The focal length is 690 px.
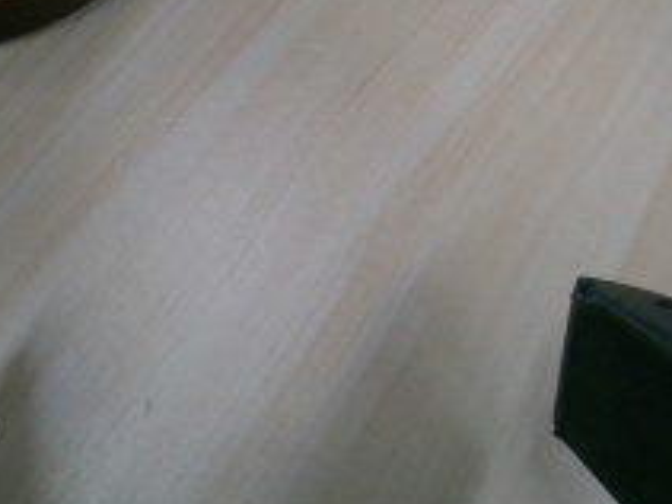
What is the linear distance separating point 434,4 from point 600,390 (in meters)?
0.099

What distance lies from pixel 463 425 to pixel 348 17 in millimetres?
88

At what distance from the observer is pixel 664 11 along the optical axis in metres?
0.171

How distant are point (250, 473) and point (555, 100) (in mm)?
99

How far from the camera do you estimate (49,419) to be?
105 mm

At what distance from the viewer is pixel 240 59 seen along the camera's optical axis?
14.3cm

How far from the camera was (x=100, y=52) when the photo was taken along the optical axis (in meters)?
0.136

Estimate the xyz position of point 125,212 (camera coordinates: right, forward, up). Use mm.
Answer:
(-39, 123, 7)

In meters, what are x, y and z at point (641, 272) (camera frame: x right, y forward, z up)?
(0.055, 0.141, -0.004)

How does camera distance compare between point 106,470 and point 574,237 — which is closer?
point 106,470

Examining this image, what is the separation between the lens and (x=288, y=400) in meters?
0.116

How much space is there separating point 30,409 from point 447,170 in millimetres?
89

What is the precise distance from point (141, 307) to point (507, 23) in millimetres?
102

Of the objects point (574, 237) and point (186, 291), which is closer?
point (186, 291)

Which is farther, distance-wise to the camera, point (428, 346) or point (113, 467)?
point (428, 346)

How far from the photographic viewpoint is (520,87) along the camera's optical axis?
0.154 m

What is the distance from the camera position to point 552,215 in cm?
14.2

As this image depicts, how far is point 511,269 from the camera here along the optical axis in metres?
0.135

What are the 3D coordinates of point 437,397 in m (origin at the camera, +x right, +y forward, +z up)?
(0.017, 0.122, -0.025)

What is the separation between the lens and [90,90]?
0.432ft
